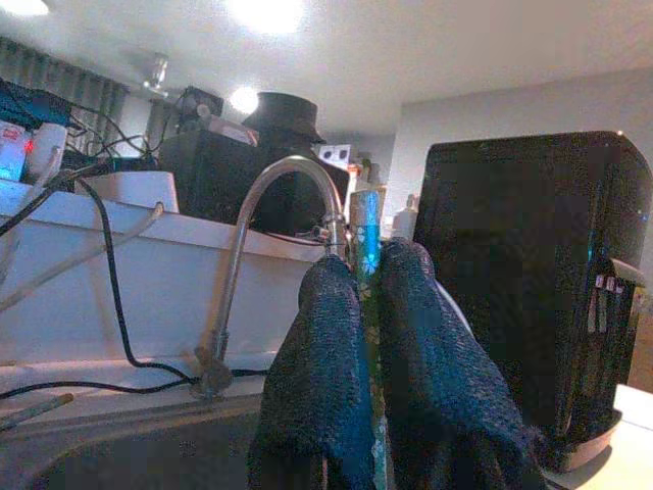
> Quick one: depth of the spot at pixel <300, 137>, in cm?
Roughly 73.1 cm.
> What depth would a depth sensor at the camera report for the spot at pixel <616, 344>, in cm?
Roughly 59.0 cm.
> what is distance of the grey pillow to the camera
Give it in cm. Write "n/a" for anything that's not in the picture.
n/a
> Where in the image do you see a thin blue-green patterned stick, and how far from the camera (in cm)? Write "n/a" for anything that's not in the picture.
<365, 230>, 9.9 cm
